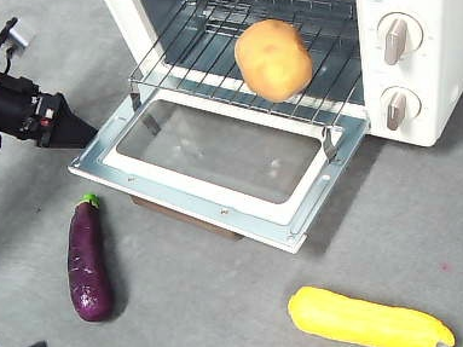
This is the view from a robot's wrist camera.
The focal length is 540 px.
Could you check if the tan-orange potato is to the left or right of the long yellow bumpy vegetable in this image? Left
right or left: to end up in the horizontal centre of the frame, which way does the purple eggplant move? Right
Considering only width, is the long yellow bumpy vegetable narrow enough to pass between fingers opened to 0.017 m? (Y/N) N
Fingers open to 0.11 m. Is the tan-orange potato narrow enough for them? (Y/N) Y
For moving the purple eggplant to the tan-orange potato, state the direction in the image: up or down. Up
